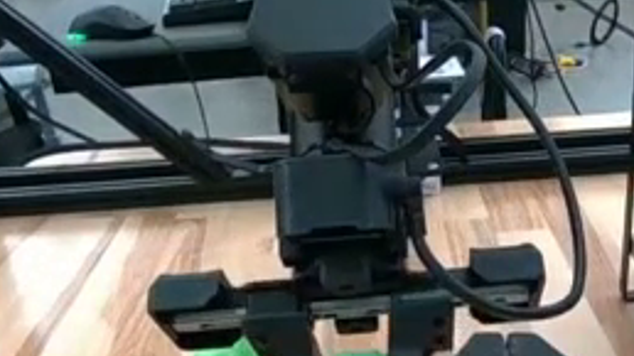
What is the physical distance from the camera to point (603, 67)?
3.762 meters

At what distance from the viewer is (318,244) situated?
35.1 cm

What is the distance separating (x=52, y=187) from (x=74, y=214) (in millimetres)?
37

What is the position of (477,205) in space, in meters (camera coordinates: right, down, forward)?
(0.138, 0.023, 0.673)

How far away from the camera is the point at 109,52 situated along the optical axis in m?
1.102

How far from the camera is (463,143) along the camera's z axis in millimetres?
755

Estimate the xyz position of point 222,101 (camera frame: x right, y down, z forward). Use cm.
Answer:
(-12.7, -10.5, 116.7)

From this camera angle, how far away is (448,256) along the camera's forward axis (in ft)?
1.941

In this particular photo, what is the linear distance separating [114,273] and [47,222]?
0.138m

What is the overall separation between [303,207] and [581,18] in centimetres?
455.4

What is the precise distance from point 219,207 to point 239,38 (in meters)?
0.463

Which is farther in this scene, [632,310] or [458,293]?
[632,310]

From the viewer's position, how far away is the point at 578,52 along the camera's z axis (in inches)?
154.94

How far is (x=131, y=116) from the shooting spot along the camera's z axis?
0.721 meters

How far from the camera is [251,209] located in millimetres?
718

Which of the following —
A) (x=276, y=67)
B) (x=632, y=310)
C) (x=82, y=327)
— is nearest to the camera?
(x=276, y=67)

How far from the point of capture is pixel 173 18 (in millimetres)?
1174

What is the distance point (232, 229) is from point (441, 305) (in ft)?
1.162

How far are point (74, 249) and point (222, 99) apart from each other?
52.3 cm

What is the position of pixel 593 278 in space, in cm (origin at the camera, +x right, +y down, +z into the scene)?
(19.5, 7.1, 54.1)

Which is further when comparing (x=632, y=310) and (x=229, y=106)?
(x=229, y=106)

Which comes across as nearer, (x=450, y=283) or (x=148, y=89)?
(x=450, y=283)

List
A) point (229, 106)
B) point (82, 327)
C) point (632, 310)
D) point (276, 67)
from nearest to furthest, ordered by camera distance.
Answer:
point (276, 67) → point (632, 310) → point (82, 327) → point (229, 106)
